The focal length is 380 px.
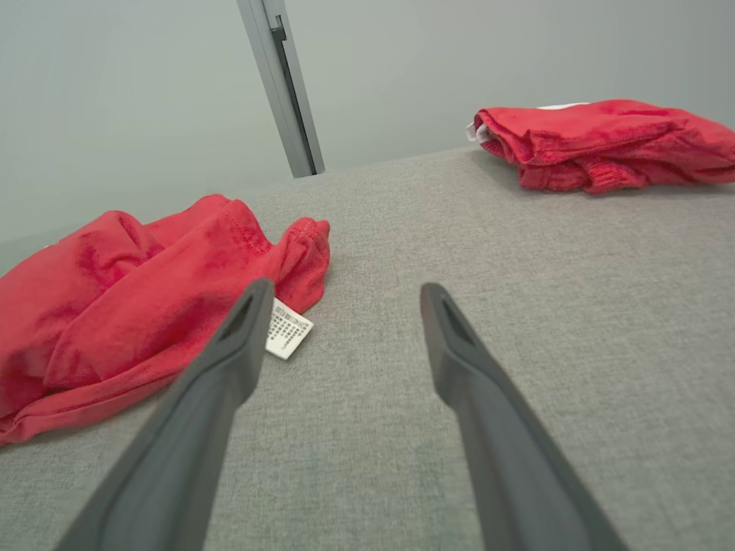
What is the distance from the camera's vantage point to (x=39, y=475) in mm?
166

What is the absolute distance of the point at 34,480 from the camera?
165mm

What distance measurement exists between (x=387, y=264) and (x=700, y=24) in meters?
0.672

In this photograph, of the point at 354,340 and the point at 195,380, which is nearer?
the point at 195,380

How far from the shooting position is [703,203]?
0.244 metres

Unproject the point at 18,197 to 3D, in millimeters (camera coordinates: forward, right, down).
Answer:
(705, -709, -160)

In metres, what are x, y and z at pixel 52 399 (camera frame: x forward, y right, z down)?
(0.171, -0.153, 0.061)

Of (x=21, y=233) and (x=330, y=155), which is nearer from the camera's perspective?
(x=330, y=155)

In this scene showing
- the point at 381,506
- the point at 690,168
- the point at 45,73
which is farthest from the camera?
the point at 45,73

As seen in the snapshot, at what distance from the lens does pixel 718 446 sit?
137 mm

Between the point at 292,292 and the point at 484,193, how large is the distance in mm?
173

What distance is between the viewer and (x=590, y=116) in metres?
0.270

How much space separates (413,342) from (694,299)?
0.458ft

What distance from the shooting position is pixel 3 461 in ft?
0.569

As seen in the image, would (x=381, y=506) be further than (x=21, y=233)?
No

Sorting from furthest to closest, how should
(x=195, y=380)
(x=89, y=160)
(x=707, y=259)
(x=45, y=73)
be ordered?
(x=89, y=160)
(x=45, y=73)
(x=707, y=259)
(x=195, y=380)

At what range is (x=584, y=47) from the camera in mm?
564

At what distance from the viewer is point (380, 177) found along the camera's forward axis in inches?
14.17

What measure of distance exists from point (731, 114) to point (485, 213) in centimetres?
67.0

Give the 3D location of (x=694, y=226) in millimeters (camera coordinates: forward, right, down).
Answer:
(228, 197, -30)

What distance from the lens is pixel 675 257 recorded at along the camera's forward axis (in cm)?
21.0

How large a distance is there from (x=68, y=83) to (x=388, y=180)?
611 mm

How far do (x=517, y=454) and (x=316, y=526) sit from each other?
0.106 m
